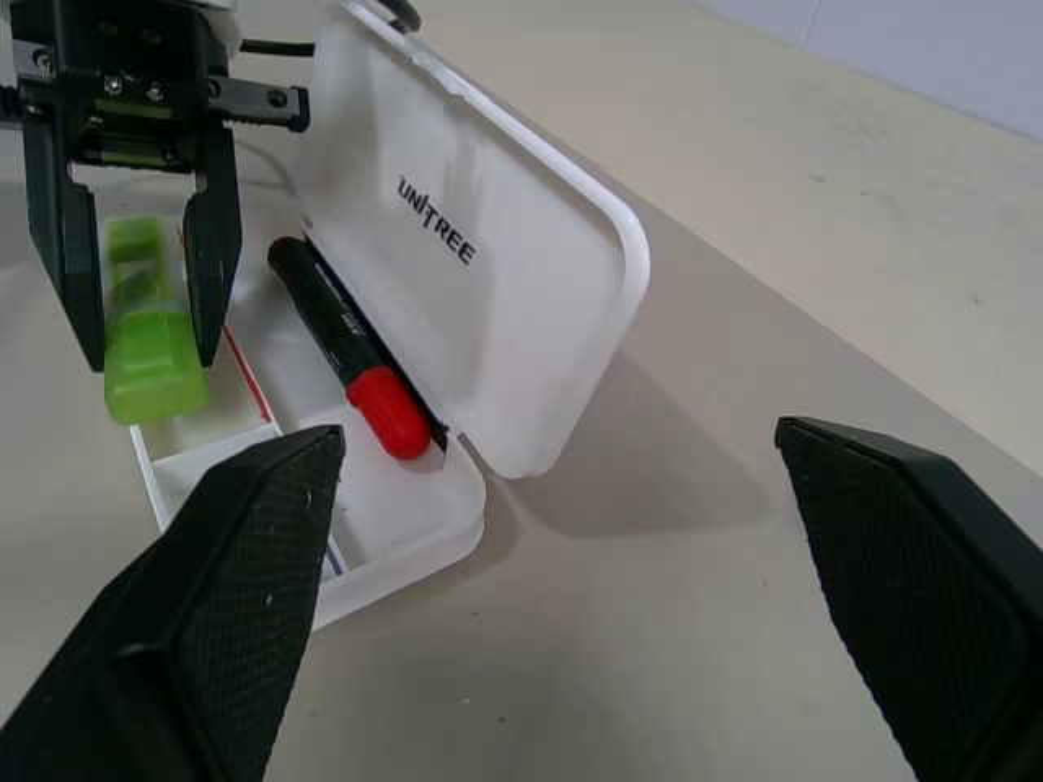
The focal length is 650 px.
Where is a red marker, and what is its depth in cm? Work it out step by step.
Location: (378, 395)
Opposite edges: (328, 360), (368, 335)
Size in the image = sqrt((368 - 328)**2 + (360 - 335)**2) = 47 px
Actual size ~ 1.6 cm
Distance = focal length * actual size / size in the image = 650 * 1.6 / 47 = 22.1 cm
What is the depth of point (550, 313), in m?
0.164
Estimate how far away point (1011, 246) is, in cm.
39.3
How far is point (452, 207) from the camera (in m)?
0.193
